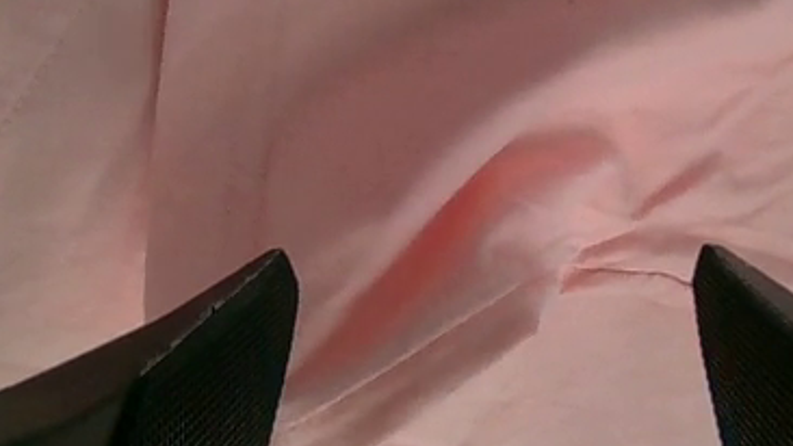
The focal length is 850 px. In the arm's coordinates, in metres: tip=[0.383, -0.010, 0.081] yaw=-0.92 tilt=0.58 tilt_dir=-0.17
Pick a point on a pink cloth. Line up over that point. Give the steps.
Pink cloth: pixel (477, 29)
Spot straight below the gripper: (392, 140)
Offset right in the picture ≈ 0.029 m
Offset up in the picture ≈ 0.016 m
Picture right, in the arm's axes = (cos(yaw), sin(yaw)) = (cos(-0.92), sin(-0.92)) = (0.606, -0.796)
Picture up, in the arm's axes = (-sin(yaw), cos(yaw)) = (0.796, 0.606)
Move = offset right × picture right + offset up × picture up = 0.029 × (0.606, -0.796) + 0.016 × (0.796, 0.606) = (0.030, -0.013) m
Goal = tip + move = (0.383, -0.010) + (0.030, -0.013) = (0.413, -0.023) m
Distance to move = √(0.030² + (-0.013)²) = 0.033 m
Lined up already (within 0.02 m)? 0.033 ≥ 0.02, so no
